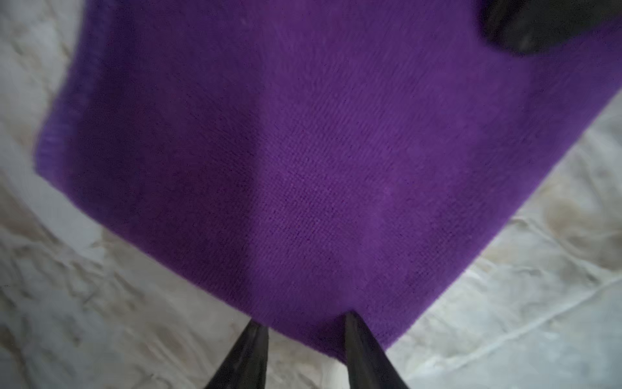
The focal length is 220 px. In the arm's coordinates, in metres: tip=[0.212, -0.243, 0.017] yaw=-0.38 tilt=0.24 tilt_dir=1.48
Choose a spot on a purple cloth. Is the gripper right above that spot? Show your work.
Purple cloth: at (309, 147)
Going straight down, the gripper lands at: (307, 322)
Error right in the image ≈ 0.001 m
Error up in the image ≈ 0.070 m
Image right, in the arm's axes = (cos(yaw), sin(yaw)) = (cos(-0.38), sin(-0.38)) = (0.929, -0.371)
Image up, in the arm's axes = (-sin(yaw), cos(yaw)) = (0.371, 0.929)
Move = error right × image right + error up × image up = 0.001 × (0.929, -0.371) + 0.070 × (0.371, 0.929) = (0.027, 0.065) m
Target = tip + move = (0.212, -0.243) + (0.027, 0.065) = (0.239, -0.178) m
Distance to move = √(0.027² + 0.065²) = 0.070 m
Lined up (within 0.02 m)? 0.070 ≥ 0.02, so no
